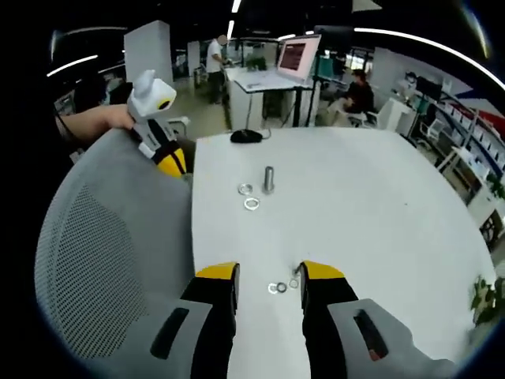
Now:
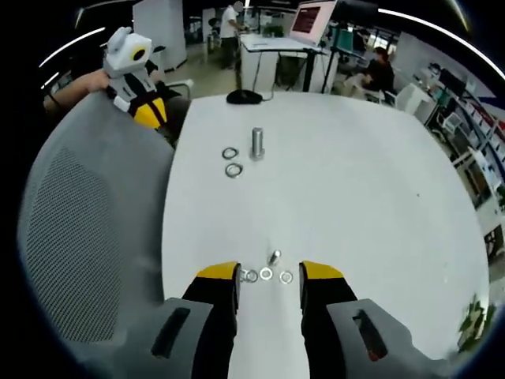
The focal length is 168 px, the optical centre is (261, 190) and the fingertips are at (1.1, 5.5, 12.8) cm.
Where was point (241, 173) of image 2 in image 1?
[257, 206]
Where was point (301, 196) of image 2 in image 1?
[309, 220]
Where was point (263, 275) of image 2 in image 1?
[279, 288]
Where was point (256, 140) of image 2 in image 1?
[269, 177]
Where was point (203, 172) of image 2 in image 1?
[224, 207]
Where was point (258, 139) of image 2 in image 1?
[270, 176]
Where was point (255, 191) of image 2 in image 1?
[271, 220]
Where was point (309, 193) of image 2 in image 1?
[315, 216]
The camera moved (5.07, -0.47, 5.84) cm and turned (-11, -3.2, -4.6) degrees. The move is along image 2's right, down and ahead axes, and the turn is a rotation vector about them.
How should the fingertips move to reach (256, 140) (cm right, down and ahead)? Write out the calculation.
Same point in image 1: (269, 177)
Lens distortion: small
With the camera's turn undone = (269, 177) rotated by (11, 3.2, 4.6) degrees = (281, 145)
Disparity in x = 281 - 256 = 25 px
Pixels from centre = 281 - 261 = 20 px
Depth = (focal length * move right - pixels from centre * move ahead) / disparity = (168 * 5.07 - 20 * 5.84) / 25 = (851.76 - 116.8) / 25 = 734.96 / 25 = 29.4 cm
Right of the camera: about -0.9 cm
Down from the camera: about -9.0 cm
From the fingertips = (right, down, depth) - fingertips = (-0.9, -9.0, 29.4) - (1.1, 5.5, 12.8) = (-2.0, -14.5, 16.6) cm
Between the fingers? no
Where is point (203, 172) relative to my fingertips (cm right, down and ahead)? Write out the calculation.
Same point in image 1: (224, 207)
Lens distortion: small
With the camera's turn undone = (224, 207) rotated by (11, 3.2, 4.6) degrees = (234, 172)
Disparity in x = 234 - 203 = 31 px
Pixels from centre = 234 - 261 = -27 px
Depth = (focal length * move right - pixels from centre * move ahead) / disparity = (168 * 5.07 - (-27) * 5.84) / 31 = (851.76 - (-157.68)) / 31 = 1009.44 / 31 = 32.6 cm
Right of the camera: about -11.8 cm
Down from the camera: about -3.6 cm
From the fingertips = (right, down, depth) - fingertips = (-11.8, -3.6, 32.6) - (1.1, 5.5, 12.8) = (-12.9, -9.1, 19.8) cm
Between the fingers? no
